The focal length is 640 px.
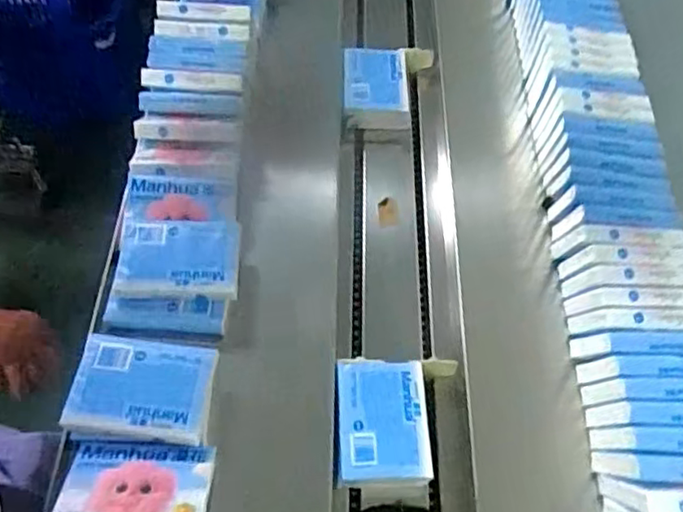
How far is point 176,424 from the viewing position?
56.0cm

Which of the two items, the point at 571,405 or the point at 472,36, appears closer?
the point at 571,405

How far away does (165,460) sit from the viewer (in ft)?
1.850

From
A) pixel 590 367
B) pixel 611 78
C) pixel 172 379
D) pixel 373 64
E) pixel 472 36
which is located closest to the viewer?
pixel 172 379

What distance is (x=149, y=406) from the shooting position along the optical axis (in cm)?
56.3

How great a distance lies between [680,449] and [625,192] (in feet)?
0.930

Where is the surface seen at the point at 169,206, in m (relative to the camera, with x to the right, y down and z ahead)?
(-0.182, -0.053, 0.684)

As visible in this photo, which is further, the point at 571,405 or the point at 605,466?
the point at 571,405

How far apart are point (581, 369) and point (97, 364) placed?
0.477 metres

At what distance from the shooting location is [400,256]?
103.8cm

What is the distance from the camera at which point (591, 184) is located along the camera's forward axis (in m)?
0.694

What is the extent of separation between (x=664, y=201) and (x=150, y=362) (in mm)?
564

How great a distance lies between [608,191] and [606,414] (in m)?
0.246

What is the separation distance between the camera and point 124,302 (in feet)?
2.108

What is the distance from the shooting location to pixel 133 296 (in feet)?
2.111

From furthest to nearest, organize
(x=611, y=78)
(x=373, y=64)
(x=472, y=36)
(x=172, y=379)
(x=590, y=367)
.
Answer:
(x=472, y=36), (x=373, y=64), (x=611, y=78), (x=590, y=367), (x=172, y=379)

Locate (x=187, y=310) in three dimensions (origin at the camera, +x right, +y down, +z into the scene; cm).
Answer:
(-15.5, 5.5, 64.9)

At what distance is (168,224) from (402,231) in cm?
43.4

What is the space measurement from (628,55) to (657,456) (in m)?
0.508

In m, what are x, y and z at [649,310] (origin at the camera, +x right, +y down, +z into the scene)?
(0.304, 0.054, 0.620)

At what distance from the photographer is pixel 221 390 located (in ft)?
2.107

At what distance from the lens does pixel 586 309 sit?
0.657 metres

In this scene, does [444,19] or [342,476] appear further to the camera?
[444,19]
